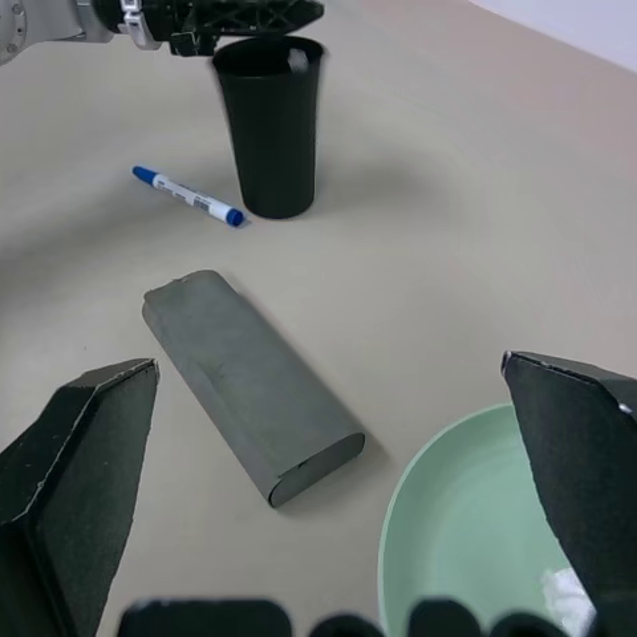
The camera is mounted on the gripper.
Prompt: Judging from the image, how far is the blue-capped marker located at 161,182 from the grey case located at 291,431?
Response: 26.7 cm.

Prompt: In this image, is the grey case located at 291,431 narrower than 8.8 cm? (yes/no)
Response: Yes.

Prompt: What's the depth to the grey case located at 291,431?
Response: 25.0 cm.

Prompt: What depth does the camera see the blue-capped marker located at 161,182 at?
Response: 43.3 cm.

